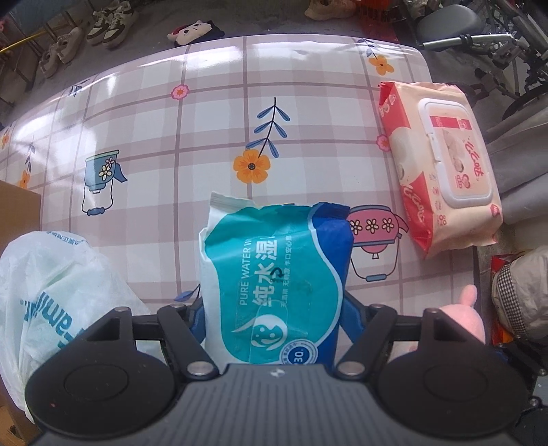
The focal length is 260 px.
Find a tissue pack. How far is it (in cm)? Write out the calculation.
Position in the image: (274, 265)
Endpoints: (200, 280), (342, 292)
Apparent size = √((342 - 200)² + (292 - 280)²) = 143 px
Actual size ≈ 6.8 cm
Distance from the camera = focal length × actual size / apparent size = 260 × 6.8 / 143 = 12.4 cm
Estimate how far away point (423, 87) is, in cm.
20.6
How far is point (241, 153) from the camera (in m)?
0.236
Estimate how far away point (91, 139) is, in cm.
23.3
